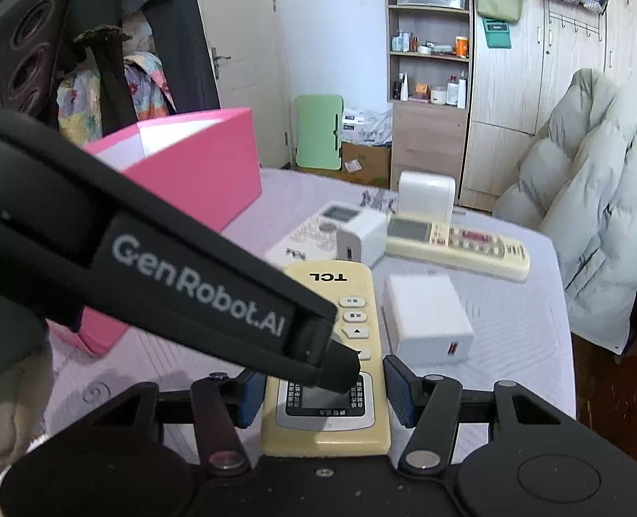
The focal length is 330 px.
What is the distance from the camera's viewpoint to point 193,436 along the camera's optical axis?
0.158 metres

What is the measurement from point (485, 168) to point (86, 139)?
77.61 inches

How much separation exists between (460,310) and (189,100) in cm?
108.9

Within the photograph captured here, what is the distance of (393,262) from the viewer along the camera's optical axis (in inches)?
11.20

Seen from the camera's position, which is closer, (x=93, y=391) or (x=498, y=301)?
(x=93, y=391)

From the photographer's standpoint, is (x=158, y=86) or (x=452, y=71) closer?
(x=158, y=86)

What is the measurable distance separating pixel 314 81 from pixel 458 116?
3.623 ft

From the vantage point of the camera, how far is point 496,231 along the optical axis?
0.326m

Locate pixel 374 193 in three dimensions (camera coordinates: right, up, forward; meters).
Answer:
(0.069, 0.082, 0.405)

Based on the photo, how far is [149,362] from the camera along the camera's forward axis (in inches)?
8.01

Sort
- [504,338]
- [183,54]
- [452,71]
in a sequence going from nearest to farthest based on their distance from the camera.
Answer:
[504,338] < [183,54] < [452,71]

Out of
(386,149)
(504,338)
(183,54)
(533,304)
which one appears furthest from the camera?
(386,149)

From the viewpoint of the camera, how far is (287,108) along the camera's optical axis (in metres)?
2.416

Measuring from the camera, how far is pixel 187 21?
805mm

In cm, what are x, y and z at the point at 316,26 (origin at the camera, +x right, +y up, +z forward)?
(-2.4, 167.8, 195.7)

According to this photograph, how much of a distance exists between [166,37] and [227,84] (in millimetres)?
983

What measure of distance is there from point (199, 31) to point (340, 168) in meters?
1.731

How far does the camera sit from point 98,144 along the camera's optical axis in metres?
0.358

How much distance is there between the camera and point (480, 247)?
10.79 inches

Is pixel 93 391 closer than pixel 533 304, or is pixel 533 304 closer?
pixel 93 391

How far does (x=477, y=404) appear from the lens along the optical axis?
8.1 centimetres

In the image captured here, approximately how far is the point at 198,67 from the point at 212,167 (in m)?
0.846

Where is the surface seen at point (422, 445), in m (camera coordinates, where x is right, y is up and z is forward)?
(0.022, -0.038, 0.058)
